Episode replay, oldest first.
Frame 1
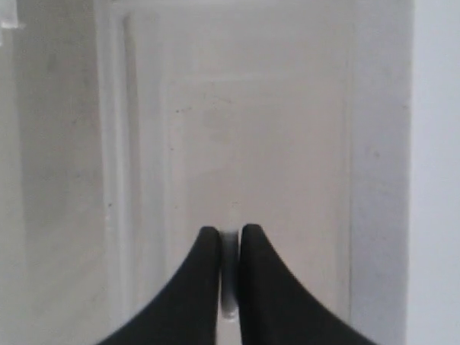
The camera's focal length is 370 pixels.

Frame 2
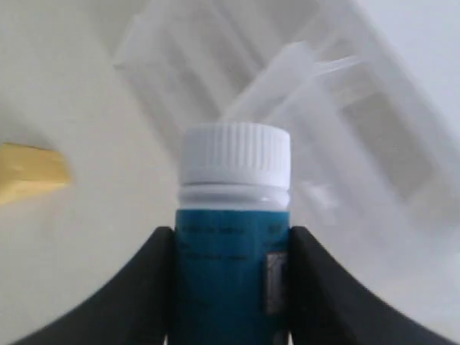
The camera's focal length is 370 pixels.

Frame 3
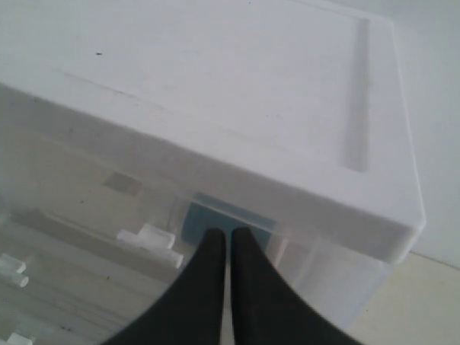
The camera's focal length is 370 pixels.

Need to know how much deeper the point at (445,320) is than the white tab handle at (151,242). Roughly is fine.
22 cm.
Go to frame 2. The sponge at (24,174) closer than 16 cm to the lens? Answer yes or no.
No.
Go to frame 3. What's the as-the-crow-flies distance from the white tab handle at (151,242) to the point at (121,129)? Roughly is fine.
5 cm.
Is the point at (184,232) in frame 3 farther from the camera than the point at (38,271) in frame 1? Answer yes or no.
Yes.
